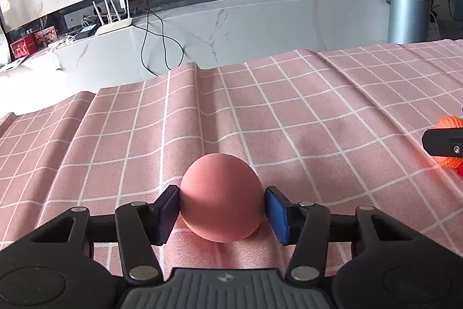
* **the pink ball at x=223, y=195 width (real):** 4 centimetres
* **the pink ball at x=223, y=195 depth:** 13 centimetres
